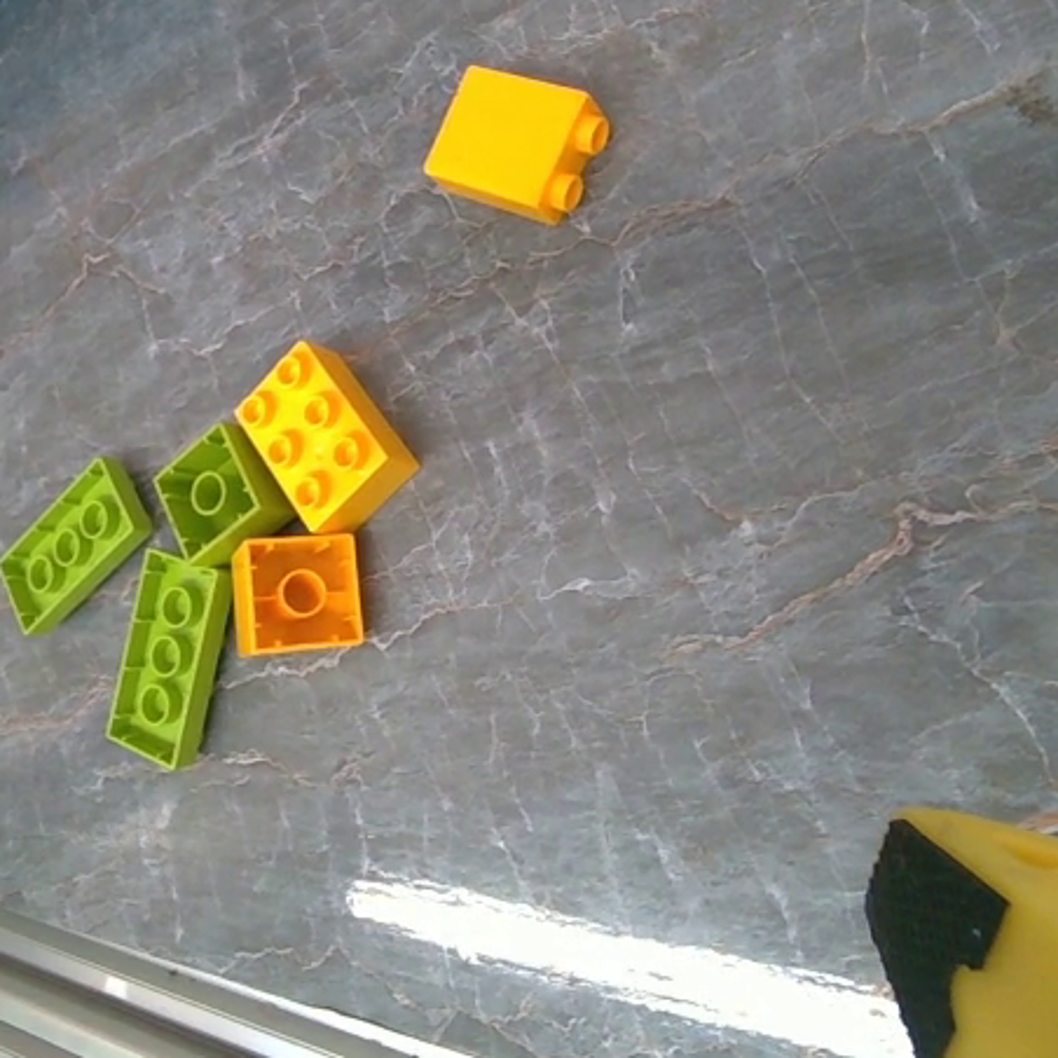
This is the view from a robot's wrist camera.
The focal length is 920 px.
- In the camera view, which way is the orange lego at (x=321, y=436) from the green lego at (x=99, y=523): left or right?
= right
- Is the orange lego at (x=321, y=436) too wide for the jaws at an opening of 5cm? Yes or no?
= No.
